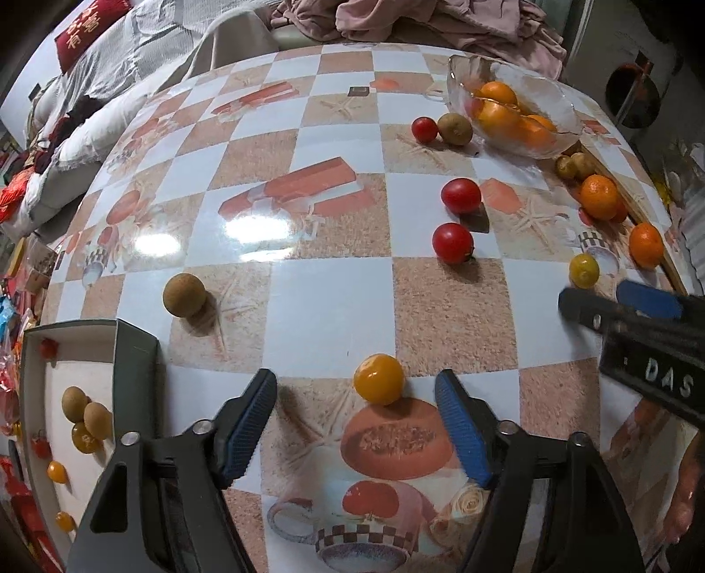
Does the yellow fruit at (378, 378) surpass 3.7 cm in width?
No
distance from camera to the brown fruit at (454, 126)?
16 cm
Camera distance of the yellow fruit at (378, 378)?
11 cm
